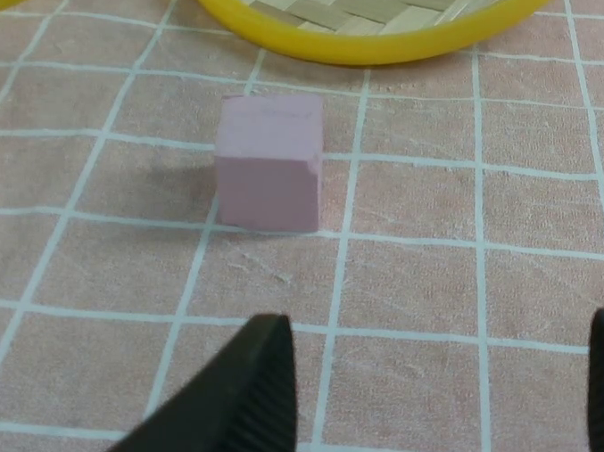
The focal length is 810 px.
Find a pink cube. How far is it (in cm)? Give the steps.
Position in the image: (269, 132)
Endpoints: (268, 96), (268, 230)
Apparent span = 230 - 96 = 134 px
Actual span ≈ 4.7 cm
Depth = focal length × actual span / apparent span = 810 × 4.7 / 134 = 28.4 cm
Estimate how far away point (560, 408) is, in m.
0.24
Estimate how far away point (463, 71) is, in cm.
36.2
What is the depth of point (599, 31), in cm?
39.2
